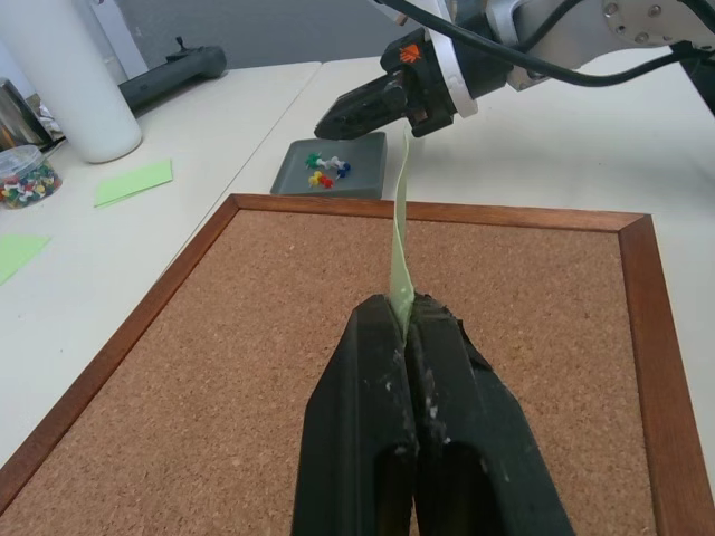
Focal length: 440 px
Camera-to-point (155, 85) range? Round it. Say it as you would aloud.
Sixty centimetres.

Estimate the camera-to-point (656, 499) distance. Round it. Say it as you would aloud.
Fifteen centimetres.

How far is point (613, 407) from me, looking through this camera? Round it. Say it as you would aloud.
Eighteen centimetres.

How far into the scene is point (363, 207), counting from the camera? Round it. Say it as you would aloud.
Thirty-one centimetres.

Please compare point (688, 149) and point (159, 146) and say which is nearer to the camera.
Point (688, 149).

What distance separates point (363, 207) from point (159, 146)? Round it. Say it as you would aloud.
Thirty-two centimetres.

